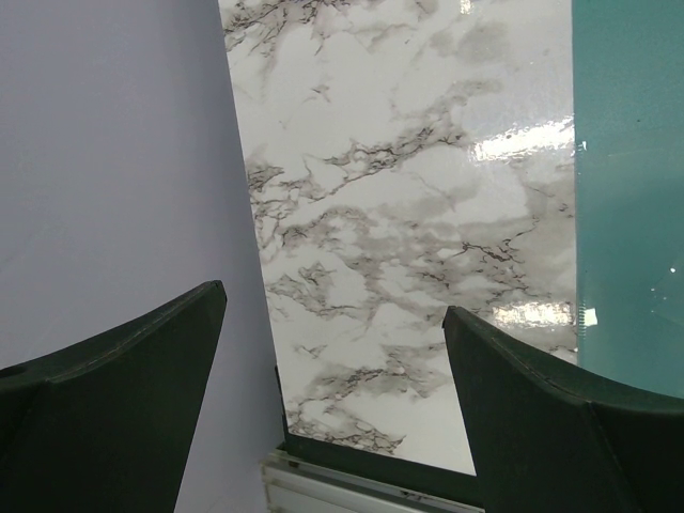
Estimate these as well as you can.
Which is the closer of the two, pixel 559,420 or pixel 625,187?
pixel 559,420
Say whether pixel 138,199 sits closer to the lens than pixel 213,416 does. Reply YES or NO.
YES
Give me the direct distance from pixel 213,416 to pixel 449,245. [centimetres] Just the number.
24.2
